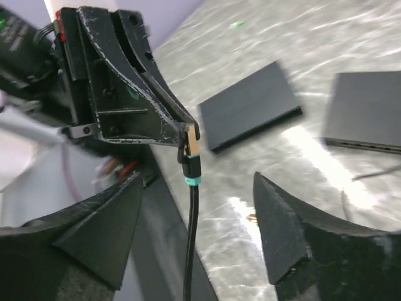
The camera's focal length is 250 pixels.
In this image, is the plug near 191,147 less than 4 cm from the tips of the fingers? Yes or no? yes
